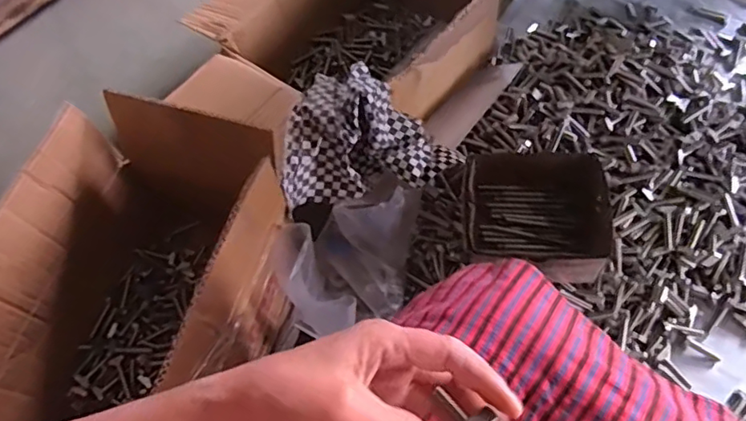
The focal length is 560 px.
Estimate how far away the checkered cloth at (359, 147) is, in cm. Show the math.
Endpoints: (289, 214), (465, 157)
Real size ≈ 22.7 cm
Size in pixels = √((465 − 289)² + (214 − 157)²) = 185 px
Distance from the camera = focal length × real size / size in pixels = 560 × 22.7 / 185 = 68.7 cm
